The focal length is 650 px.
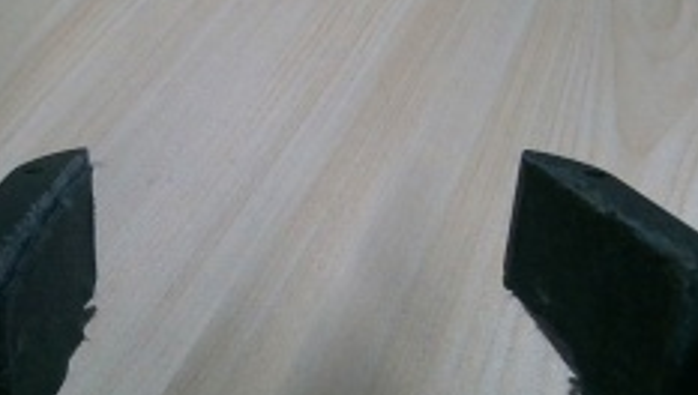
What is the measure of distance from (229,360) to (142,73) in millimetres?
83

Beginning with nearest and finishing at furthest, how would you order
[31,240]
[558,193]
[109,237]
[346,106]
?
1. [31,240]
2. [558,193]
3. [109,237]
4. [346,106]

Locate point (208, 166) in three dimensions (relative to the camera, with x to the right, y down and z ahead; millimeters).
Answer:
(-35, -8, 158)

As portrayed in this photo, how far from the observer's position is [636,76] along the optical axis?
196 mm

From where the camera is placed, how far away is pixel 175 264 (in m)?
0.144

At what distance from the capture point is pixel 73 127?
0.158 meters

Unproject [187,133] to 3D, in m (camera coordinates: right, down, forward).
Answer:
(-0.042, -0.016, 0.162)

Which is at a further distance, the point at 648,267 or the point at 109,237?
the point at 109,237

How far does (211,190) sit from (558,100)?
9.9 cm

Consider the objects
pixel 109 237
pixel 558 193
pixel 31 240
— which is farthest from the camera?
pixel 109 237

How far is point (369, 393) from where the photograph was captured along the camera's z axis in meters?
0.137

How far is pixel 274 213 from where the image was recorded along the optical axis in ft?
0.506

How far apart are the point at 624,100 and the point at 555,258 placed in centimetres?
11.0

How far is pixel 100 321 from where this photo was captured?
134 millimetres

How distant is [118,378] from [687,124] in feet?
0.523

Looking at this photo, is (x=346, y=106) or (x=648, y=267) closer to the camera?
(x=648, y=267)

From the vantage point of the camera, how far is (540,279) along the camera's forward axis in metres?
0.101

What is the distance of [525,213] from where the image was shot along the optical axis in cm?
10.4

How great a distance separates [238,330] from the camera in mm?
139

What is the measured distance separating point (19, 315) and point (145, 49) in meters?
0.122

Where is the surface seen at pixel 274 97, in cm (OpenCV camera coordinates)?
(-2.0, -2.7, 17.3)

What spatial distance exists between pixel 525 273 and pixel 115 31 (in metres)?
0.131

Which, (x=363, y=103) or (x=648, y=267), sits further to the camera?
(x=363, y=103)
